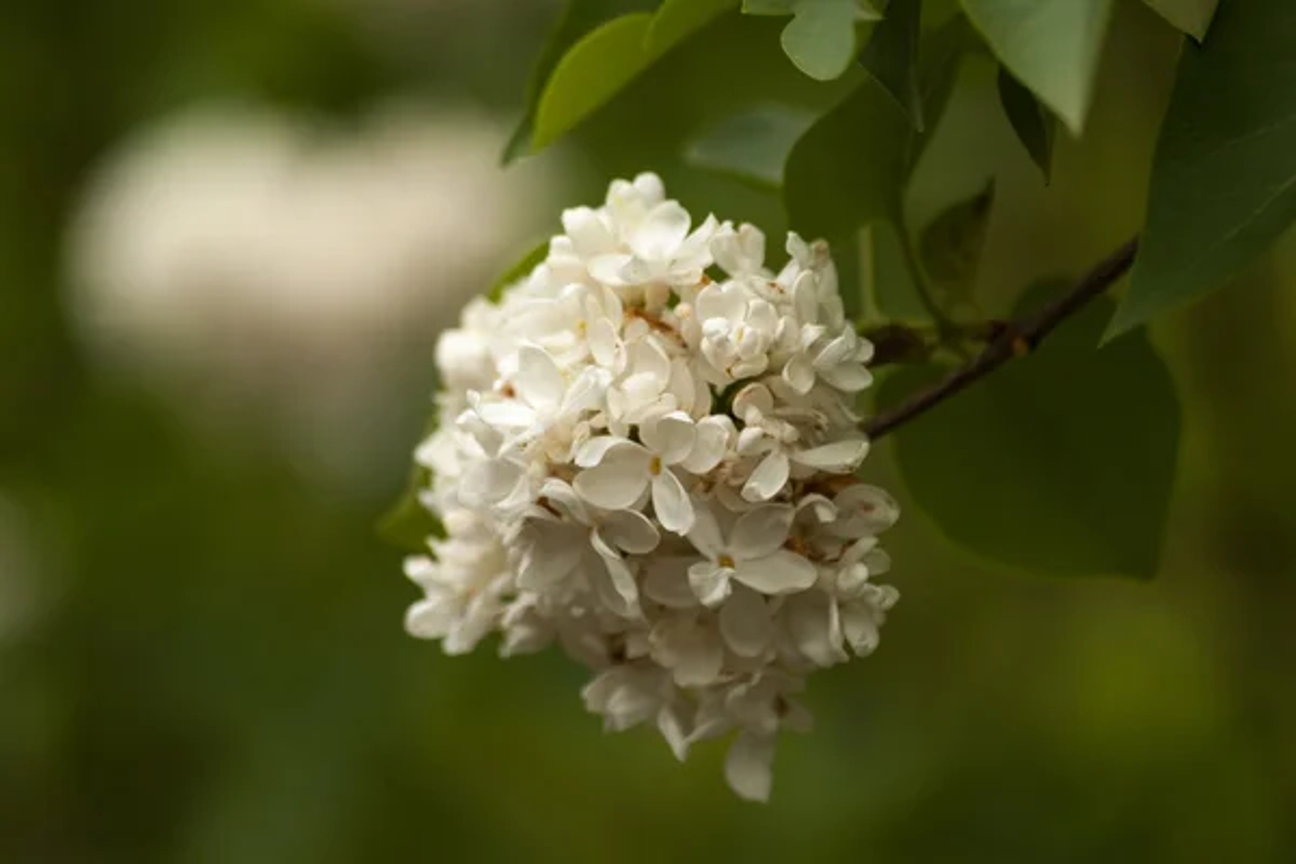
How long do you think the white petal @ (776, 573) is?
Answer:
14 mm
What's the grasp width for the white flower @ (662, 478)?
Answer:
84 mm
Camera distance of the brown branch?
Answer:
505 mm
